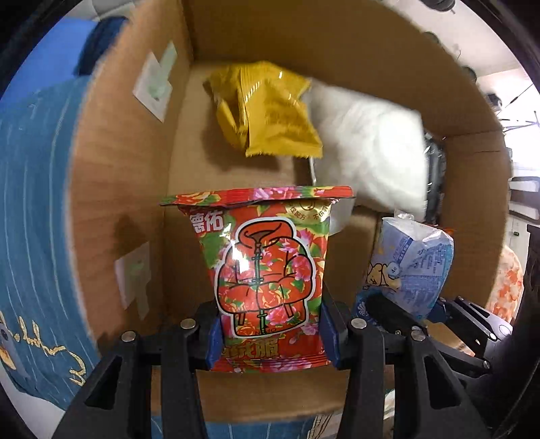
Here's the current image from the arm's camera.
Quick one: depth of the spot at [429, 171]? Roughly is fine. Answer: Estimated at 16 cm.
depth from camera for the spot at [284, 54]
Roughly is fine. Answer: Somewhere near 13 cm.
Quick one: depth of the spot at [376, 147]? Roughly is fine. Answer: It's about 12 cm away.
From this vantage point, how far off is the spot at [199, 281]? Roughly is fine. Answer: The depth is 16 cm.
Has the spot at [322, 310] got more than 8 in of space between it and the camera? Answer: No
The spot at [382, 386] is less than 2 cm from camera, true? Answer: No
